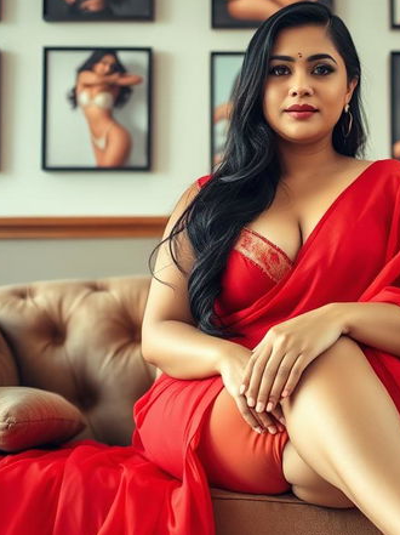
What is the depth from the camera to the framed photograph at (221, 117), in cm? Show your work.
Edges: (218, 52), (214, 170)
True size across the line of sight ≈ 38.7 cm
Size in the image = √((218 - 214)² + (170 - 52)²) = 118 px
Focal length ≈ 800 px
Distance = focal length × true size / size in the image = 800 × 38.7 / 118 = 262.4 cm
